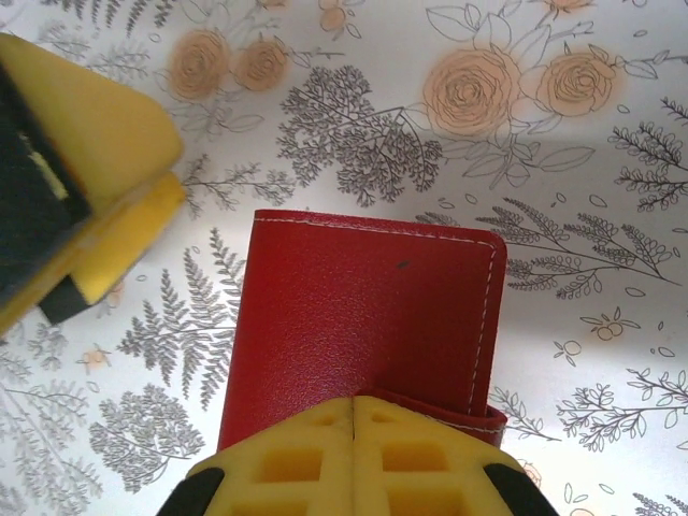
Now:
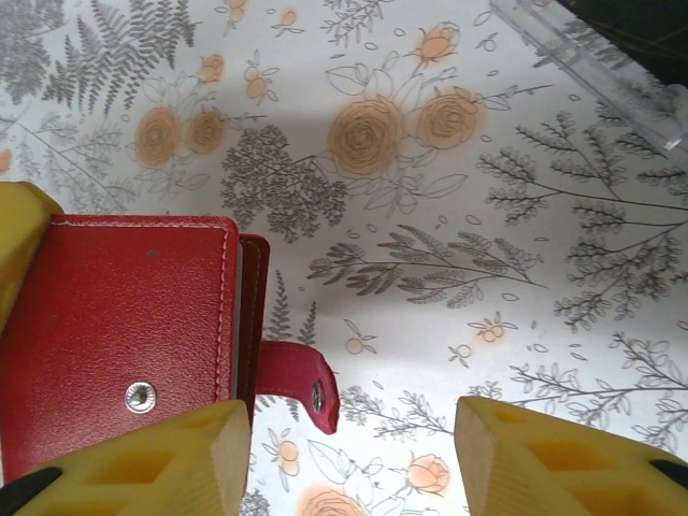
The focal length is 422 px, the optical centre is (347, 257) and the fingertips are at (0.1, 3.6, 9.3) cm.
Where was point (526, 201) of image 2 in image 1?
[665, 186]
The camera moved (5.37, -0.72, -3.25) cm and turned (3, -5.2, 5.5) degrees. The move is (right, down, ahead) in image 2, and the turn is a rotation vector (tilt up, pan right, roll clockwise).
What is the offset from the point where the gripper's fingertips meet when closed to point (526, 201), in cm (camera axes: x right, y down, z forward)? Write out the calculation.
Same point in image 1: (665, 186)
Lens distortion: small
Corrected for the turn = (665, 186) rotated by (-3, 5.2, -5.5) degrees = (718, 170)
Shift in x = 718 - 526 = 192 px
Pixels from centre = 718 - 347 = 371 px
Depth = (focal length · move right - pixels from centre · move ahead) / shift = (422 · 5.37 - 371 · (-3.25)) / 192 = (2266.14 - (-1205.75)) / 192 = 3471.89 / 192 = 18.1 cm
Right of the camera = (x - centre x) · depth / focal length = (526 - 347) · 18.1 / 422 = 7.7 cm
Down from the camera = (y - centre y) · depth / focal length = (201 - 257) · 18.1 / 422 = -2.4 cm
From the fingertips = (right, down, depth) - fingertips = (7.7, -2.4, 18.1) - (0.1, 3.6, 9.3) = (7.6, -6.0, 8.8) cm
Would closing now pinch that exact spot? no
